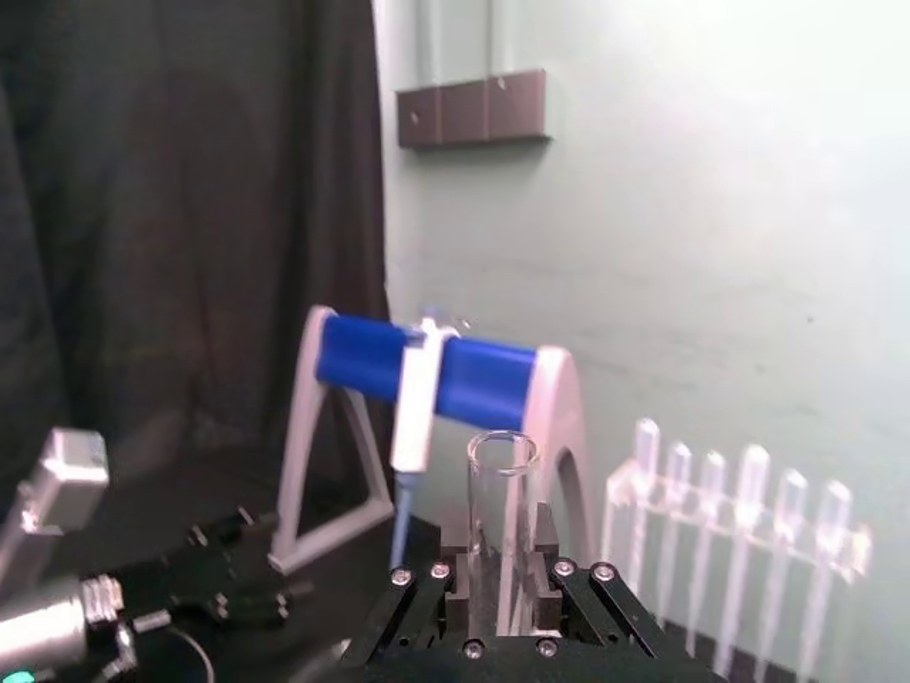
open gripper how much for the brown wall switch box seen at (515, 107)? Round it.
I'd estimate 8 cm.
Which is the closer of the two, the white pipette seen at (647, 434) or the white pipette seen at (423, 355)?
The white pipette seen at (647, 434), I think.
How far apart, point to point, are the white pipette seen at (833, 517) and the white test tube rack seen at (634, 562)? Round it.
Just about 14 cm.
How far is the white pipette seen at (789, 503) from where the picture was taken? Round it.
It's 35 cm away.
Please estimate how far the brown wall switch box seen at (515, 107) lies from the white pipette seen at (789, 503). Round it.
My estimate is 62 cm.
